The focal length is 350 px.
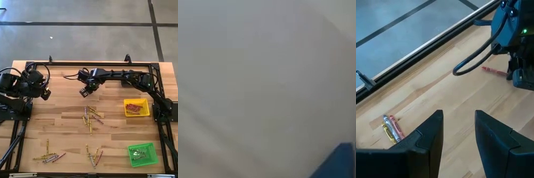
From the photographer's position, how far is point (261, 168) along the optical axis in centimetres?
11.5

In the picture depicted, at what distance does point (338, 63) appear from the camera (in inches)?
4.00

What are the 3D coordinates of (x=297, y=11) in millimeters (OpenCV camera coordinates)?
(9, -23, 103)

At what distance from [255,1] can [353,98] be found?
4.1 centimetres

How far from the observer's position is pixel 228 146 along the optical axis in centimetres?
11.7

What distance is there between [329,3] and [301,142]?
0.141ft

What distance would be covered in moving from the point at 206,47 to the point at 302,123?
0.037 m

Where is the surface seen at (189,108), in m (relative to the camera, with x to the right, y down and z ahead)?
(-0.024, 0.006, 0.118)

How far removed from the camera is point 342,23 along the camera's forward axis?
9.9 centimetres

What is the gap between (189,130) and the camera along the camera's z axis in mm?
120

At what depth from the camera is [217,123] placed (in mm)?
116

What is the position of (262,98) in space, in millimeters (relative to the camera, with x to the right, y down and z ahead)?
(-1, 3, 110)

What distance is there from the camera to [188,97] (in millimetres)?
118

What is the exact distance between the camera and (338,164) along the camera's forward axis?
8.8cm

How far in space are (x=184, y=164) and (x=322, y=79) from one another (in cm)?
5.4

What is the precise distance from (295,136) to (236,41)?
34 millimetres

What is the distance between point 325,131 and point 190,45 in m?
0.049

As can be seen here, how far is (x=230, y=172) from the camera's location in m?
0.118
